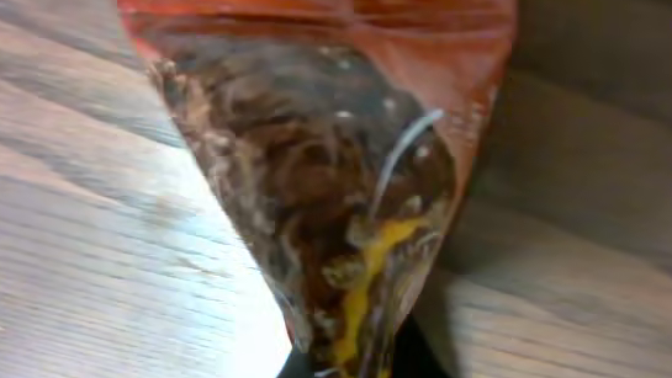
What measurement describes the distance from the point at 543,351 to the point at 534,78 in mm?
68

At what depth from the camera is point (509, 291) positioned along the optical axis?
0.086 metres

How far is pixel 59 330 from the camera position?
130mm

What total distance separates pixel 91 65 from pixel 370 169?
5.8 cm

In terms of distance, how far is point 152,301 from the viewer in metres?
0.112

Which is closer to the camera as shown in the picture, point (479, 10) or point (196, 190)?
point (479, 10)

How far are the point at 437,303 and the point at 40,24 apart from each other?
0.097 meters

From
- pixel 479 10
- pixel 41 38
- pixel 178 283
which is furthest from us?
pixel 178 283

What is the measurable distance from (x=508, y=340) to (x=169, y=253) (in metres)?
0.085

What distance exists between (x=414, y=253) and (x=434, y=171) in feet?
0.043

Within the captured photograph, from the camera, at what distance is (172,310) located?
0.113m

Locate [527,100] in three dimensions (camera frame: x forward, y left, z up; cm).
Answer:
(6.3, -3.1, 1.4)

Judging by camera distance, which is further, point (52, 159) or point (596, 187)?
point (52, 159)

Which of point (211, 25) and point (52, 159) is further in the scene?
point (52, 159)

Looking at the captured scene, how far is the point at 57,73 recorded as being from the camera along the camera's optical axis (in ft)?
0.253

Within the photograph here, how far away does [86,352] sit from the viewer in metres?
0.134

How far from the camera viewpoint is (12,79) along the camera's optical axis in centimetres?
8.0

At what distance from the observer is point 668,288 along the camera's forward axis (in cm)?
7.8

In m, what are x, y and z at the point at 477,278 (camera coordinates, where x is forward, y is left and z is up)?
(0.086, -0.031, -0.019)

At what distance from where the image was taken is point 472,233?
8.0 centimetres

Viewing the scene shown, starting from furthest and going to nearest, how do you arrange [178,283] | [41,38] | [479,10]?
[178,283], [41,38], [479,10]

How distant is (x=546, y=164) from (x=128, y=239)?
0.095m

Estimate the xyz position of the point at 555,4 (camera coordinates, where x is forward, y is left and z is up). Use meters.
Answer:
(0.055, -0.032, 0.027)
